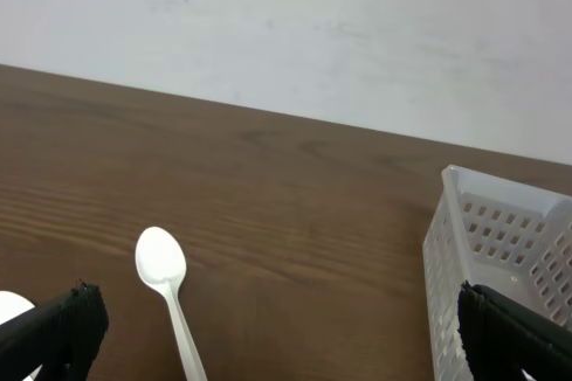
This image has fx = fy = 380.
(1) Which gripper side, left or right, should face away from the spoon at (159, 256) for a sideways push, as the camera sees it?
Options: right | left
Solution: right
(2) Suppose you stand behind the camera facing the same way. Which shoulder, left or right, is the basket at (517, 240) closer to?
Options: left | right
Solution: right
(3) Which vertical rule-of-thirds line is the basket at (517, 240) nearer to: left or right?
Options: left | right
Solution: right
